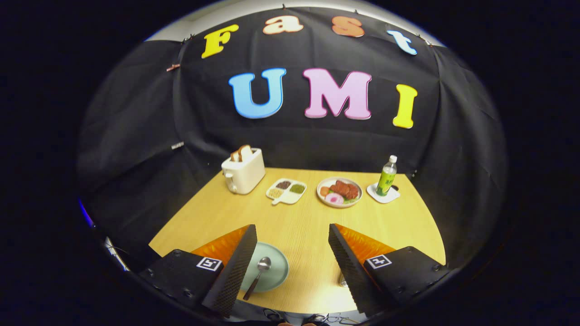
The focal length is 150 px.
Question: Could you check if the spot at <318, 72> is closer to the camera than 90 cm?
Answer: Yes.

